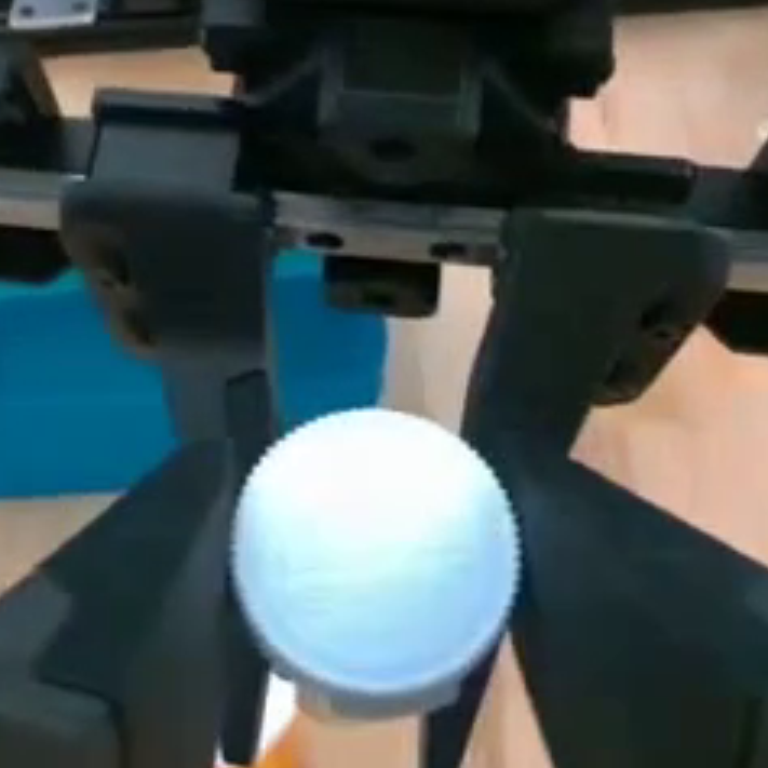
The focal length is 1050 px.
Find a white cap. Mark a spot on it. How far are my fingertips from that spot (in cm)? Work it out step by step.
Where the fingertips would meet: pixel (371, 487), depth ≈ 11.0 cm
White cap: pixel (377, 526), depth ≈ 9.4 cm
Ahead = object depth - fingertip depth = 9.4 - 11.0 = -1.6 cm
Right of the fingertips ≈ -0.1 cm
Down from the fingertips ≈ 0.1 cm
Distance = sqrt(ahead^2 + right^2 + down^2) = sqrt((-1.6)^2 + (-0.1)^2 + 0.1^2) = 1.6 cm
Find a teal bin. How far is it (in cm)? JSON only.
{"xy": [1, 364], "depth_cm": 44.4}
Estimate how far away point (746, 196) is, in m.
0.16
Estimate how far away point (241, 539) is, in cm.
9.4
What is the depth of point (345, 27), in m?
0.15
